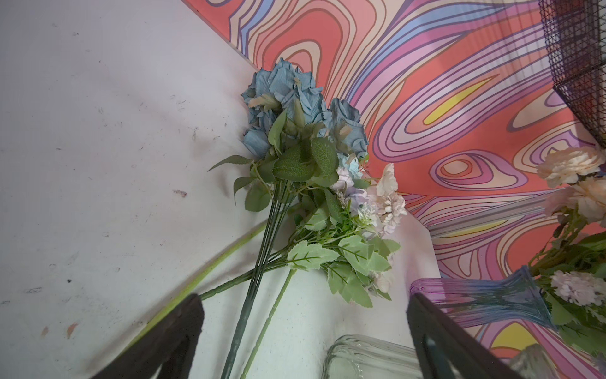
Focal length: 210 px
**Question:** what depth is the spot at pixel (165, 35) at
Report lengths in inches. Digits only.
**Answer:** 11.7

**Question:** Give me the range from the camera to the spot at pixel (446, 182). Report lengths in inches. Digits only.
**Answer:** 25.6

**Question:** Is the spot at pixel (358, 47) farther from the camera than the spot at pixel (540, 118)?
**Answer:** no

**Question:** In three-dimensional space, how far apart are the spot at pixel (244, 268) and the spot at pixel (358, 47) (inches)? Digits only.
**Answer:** 16.4

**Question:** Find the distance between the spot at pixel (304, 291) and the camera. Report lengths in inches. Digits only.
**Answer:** 11.8

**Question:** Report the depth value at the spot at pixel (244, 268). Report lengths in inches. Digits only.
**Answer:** 9.9

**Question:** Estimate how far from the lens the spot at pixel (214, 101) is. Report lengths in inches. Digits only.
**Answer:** 12.3

